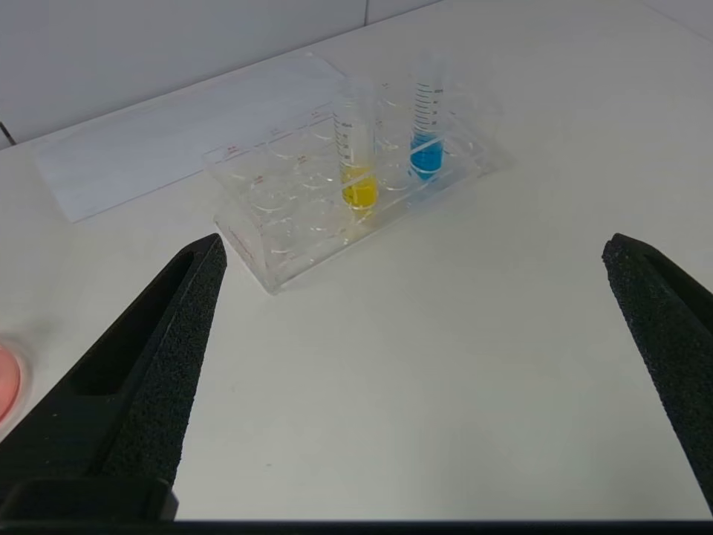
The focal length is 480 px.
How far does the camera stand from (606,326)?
0.381 m

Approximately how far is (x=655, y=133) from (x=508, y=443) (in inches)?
16.30

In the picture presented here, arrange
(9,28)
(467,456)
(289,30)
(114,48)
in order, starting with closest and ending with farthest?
(467,456)
(9,28)
(114,48)
(289,30)

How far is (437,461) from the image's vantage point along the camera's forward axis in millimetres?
315

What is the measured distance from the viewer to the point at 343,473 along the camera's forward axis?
307 mm

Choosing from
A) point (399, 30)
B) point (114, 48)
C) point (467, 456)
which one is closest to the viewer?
point (467, 456)

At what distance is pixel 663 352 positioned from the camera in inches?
3.60

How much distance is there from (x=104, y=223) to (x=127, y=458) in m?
0.374

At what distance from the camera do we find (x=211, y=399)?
1.075 ft

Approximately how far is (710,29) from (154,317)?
33.31 inches

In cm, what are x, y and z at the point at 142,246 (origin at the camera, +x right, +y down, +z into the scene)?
(-17.0, -1.7, 38.9)

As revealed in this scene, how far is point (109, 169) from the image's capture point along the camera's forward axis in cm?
42.5

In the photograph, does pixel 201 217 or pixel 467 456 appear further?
pixel 201 217

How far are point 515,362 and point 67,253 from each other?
0.356 meters

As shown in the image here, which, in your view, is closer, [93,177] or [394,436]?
[394,436]

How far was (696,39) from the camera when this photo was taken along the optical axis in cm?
65.1

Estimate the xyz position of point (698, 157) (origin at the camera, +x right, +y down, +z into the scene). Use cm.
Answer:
(37.9, -12.2, 50.9)

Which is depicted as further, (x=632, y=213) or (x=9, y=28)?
(x=632, y=213)

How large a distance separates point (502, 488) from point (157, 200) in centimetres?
34.8

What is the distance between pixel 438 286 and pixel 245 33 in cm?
33.8

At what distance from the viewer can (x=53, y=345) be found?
0.340 metres

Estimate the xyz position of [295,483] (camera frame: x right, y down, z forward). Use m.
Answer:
(-0.038, 0.135, 0.302)

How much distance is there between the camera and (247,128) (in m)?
0.468
